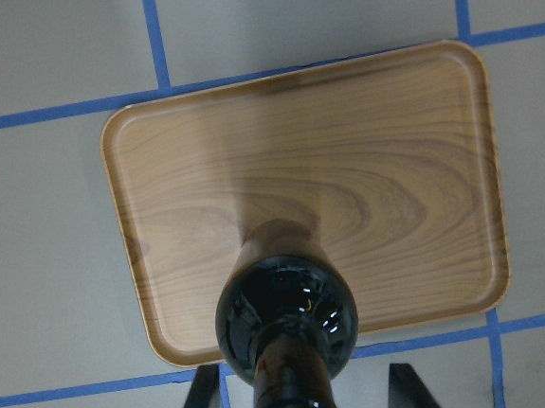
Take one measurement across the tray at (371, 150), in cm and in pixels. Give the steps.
Physical size ≈ 31.5 cm
Edges: (125, 243), (497, 169)
Size in pixels = √((497 − 125)² + (243 − 169)²) = 379 px
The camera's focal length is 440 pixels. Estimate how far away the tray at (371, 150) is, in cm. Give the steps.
Distance = focal length × physical size / size in pixels = 440 × 31.5 / 379 = 36.6 cm
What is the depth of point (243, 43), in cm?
35.0
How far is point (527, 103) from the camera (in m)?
0.355
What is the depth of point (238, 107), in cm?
35.5
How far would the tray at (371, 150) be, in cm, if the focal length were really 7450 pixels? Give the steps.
Distance = focal length × physical size / size in pixels = 7450 × 31.5 / 379 = 619.2 cm
